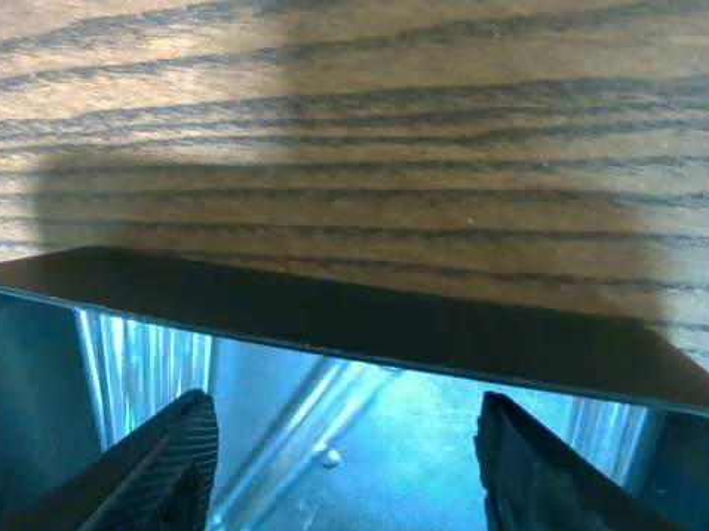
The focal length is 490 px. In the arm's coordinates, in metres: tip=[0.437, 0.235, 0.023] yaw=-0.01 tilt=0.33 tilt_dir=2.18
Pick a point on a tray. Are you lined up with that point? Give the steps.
Tray: pixel (318, 321)
Where the gripper would land: (384, 337)
Error right in the picture ~ -0.006 m
Error up in the picture ~ 0.019 m
Picture right, in the arm's axes = (cos(yaw), sin(yaw)) = (cos(-0.01), sin(-0.01)) = (1.000, -0.010)
Picture up, in the arm's axes = (-sin(yaw), cos(yaw)) = (0.010, 1.000)
Move = error right * picture right + error up * picture up = -0.006 * (1.000, -0.010) + 0.019 * (0.010, 1.000) = (-0.006, 0.019) m
Goal = tip + move = (0.437, 0.235) + (-0.006, 0.019) = (0.431, 0.254) m
Distance to move = sqrt((-0.006)**2 + 0.019**2) = 0.01992 m
Lined up (within 0.02 m)? 0.01992 < 0.02, so yes
